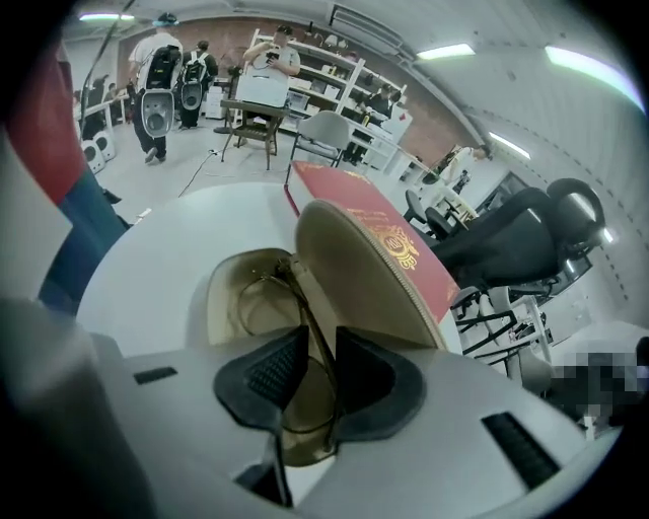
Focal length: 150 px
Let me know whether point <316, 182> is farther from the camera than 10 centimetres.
Yep.

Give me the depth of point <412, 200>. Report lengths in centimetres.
~65.8 centimetres.

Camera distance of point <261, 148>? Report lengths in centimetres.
~186.0 centimetres.

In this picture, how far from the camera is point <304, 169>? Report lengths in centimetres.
~20.7 centimetres.

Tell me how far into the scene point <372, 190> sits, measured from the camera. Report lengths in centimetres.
~25.8 centimetres.

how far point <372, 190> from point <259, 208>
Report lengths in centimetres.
~19.5 centimetres.

